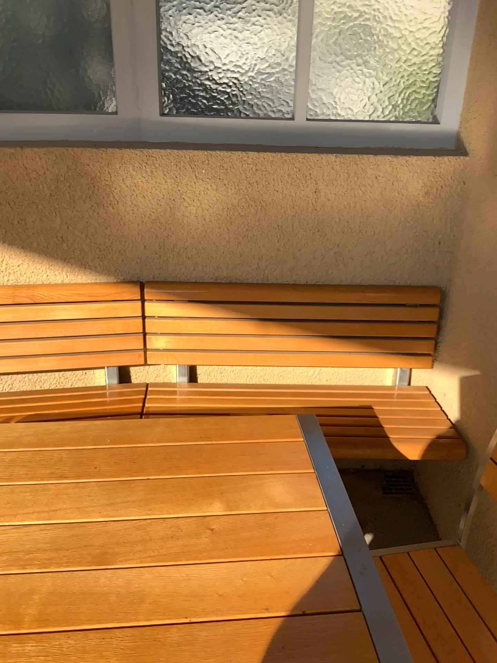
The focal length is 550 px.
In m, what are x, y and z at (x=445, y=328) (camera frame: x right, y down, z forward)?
(0.72, 0.00, 2.03)

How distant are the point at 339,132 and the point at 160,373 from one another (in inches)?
42.7

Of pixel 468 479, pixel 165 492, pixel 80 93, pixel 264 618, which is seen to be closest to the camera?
pixel 264 618

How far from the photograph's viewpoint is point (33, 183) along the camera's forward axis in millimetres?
1825

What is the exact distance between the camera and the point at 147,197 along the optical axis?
1876mm

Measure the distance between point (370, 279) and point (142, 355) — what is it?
877mm

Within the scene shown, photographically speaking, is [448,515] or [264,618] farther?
[448,515]

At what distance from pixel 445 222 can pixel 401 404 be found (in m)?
0.66

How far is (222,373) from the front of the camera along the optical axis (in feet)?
6.84

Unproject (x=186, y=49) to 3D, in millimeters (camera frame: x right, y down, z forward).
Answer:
(-214, -950, 1878)

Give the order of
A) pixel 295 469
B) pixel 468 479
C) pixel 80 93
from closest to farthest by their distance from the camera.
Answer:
pixel 295 469
pixel 468 479
pixel 80 93

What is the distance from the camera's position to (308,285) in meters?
2.01

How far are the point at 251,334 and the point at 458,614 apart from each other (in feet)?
3.63

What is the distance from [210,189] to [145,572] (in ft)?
4.25

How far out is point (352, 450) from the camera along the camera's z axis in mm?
1748

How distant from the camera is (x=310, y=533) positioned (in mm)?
1011

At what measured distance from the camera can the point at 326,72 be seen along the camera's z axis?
6.25 ft

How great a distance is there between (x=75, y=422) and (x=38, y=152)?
95 cm

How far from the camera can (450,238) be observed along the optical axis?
6.42 feet

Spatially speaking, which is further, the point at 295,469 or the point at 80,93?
the point at 80,93

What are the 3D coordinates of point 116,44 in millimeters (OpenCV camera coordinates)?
(-436, -934, 1813)

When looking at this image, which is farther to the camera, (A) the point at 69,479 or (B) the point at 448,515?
(B) the point at 448,515

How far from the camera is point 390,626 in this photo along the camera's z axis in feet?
2.80
